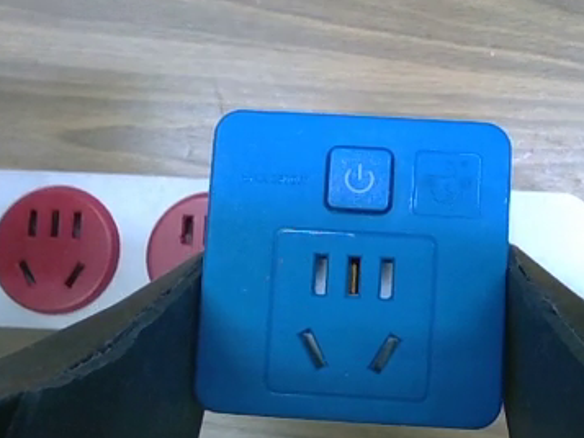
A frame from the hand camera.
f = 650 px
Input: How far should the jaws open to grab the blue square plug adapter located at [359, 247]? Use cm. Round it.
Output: 6 cm
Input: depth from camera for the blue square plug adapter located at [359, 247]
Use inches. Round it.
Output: 5 in
